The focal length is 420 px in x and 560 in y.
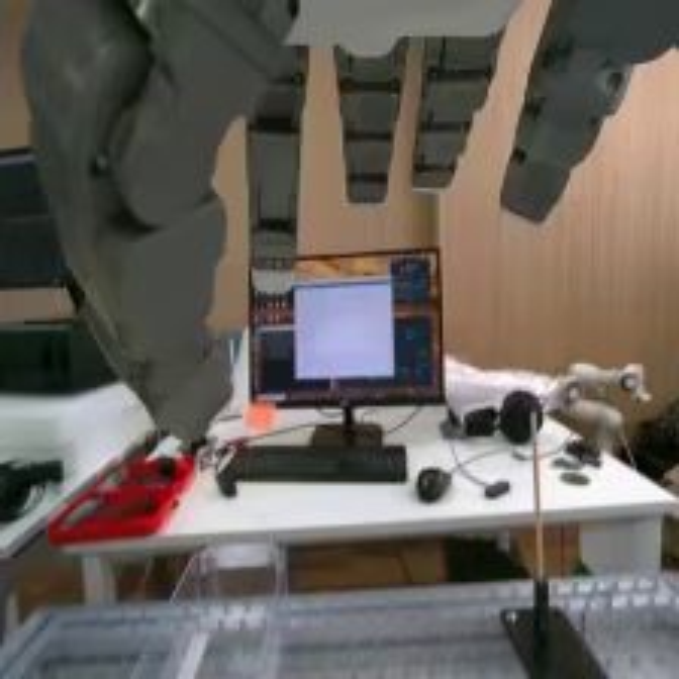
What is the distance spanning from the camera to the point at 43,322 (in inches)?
44.34

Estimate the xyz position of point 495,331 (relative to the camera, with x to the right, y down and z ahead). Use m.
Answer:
(0.942, -0.028, 2.575)

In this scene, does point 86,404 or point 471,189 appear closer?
point 86,404

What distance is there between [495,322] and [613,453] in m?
0.953

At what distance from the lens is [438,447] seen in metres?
1.082

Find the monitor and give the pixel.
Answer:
(344,377)

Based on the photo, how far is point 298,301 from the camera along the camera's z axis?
1.148m

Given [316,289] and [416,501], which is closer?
[416,501]

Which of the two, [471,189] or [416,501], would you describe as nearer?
[416,501]

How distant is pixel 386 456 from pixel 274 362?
0.368 m

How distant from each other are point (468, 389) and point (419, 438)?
0.173m

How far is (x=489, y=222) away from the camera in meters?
2.542

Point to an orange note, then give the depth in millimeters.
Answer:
[262,416], 1119 millimeters

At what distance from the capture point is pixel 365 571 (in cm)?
177.8

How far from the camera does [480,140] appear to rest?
252.2 centimetres

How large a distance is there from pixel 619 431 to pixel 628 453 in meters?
0.389

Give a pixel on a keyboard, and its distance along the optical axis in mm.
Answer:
(322, 462), 989 mm

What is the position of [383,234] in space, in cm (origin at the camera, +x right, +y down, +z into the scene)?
(26.0, -51.1, 273.6)

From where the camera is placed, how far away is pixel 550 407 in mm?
1223

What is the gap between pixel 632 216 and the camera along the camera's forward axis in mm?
2639
